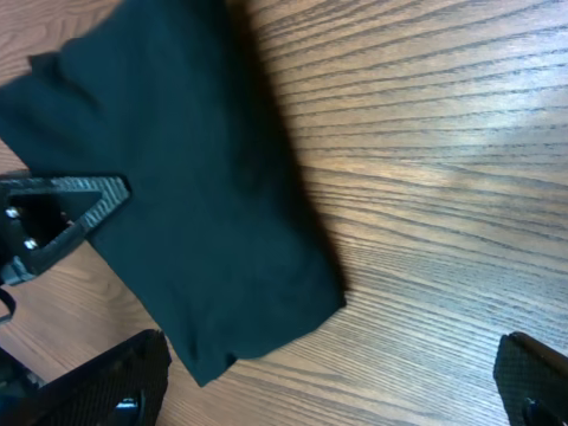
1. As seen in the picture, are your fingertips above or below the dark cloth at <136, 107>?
below
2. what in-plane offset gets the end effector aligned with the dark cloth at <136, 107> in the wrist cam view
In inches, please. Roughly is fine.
left 5 inches; up 1 inch
